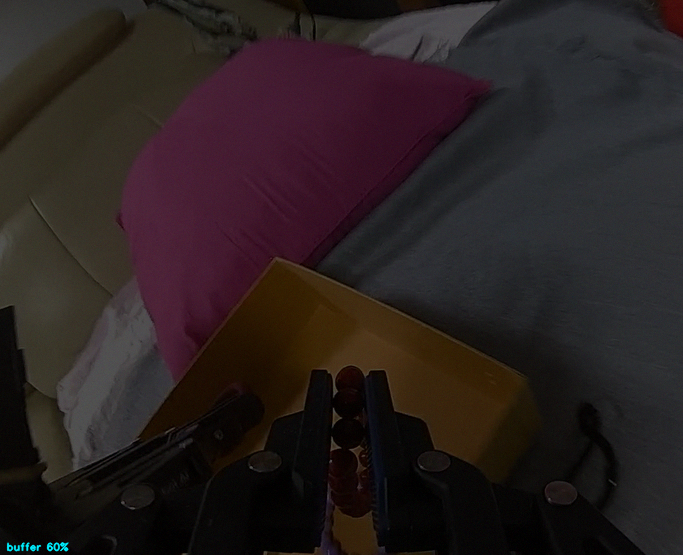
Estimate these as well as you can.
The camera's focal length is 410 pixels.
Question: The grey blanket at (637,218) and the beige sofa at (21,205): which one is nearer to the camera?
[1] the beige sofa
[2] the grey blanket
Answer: [2]

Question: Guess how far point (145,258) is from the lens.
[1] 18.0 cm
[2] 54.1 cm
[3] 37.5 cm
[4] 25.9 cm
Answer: [3]

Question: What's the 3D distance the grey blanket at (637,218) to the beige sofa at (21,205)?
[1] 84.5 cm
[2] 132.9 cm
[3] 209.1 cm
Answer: [1]

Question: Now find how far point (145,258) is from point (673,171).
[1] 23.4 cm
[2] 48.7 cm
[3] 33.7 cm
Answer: [2]

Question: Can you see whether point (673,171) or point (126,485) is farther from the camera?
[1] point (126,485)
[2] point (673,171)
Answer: [2]

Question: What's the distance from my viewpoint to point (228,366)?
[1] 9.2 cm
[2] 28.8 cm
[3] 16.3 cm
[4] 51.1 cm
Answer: [2]

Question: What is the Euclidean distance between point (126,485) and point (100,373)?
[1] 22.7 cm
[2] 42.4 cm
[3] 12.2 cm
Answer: [2]

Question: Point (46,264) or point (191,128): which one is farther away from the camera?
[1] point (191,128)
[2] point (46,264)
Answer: [2]

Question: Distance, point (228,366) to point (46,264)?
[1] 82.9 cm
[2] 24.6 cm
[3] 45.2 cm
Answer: [3]

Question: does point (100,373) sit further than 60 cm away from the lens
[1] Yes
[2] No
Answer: [2]

